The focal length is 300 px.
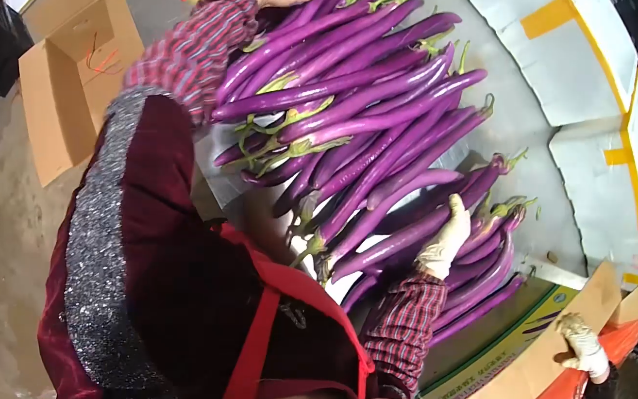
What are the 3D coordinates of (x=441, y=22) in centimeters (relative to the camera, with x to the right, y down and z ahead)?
(27.2, -38.2, 52.5)

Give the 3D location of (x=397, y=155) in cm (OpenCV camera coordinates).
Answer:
(14.3, -8.0, 52.7)

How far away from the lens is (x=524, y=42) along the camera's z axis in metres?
0.604

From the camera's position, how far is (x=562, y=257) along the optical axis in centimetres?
74.3

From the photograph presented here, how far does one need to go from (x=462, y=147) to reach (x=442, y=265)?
1.037 ft

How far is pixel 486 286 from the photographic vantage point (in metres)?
0.619

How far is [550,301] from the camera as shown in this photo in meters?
0.682

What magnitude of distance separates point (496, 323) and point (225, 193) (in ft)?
2.666

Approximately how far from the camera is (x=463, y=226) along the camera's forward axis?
47.2 centimetres

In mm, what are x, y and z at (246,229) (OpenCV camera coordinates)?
(-140, 58, 560)

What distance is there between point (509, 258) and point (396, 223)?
1.142 ft

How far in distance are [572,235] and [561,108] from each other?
0.428 meters

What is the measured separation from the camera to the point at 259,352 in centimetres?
18.4

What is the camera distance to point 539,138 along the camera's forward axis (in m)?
0.691

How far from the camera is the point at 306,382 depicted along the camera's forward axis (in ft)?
0.622

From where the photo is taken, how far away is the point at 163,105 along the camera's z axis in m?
0.226

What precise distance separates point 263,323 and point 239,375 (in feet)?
0.191
